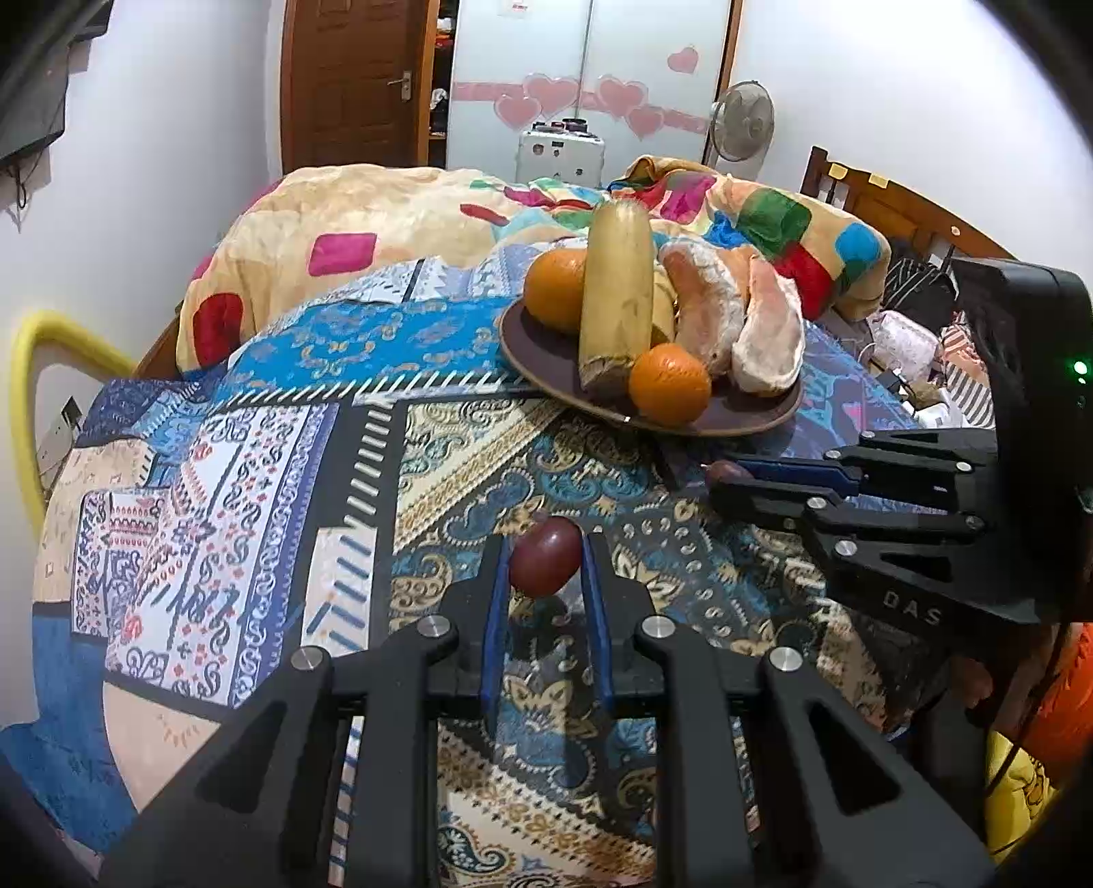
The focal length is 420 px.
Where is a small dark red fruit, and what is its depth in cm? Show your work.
Pixel: (544, 559)
Edges: (523, 535), (568, 579)
Apparent size = √((568 - 523)² + (579 - 535)²) = 63 px
Actual size ≈ 1.8 cm
Depth = focal length × actual size / apparent size = 420 × 1.8 / 63 = 12.0 cm
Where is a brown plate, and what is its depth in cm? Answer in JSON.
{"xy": [540, 352], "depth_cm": 24.6}
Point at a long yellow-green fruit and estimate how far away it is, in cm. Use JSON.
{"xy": [616, 313], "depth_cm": 19.1}
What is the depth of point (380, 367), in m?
0.232
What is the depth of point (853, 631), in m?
0.123
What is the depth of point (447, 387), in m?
0.223
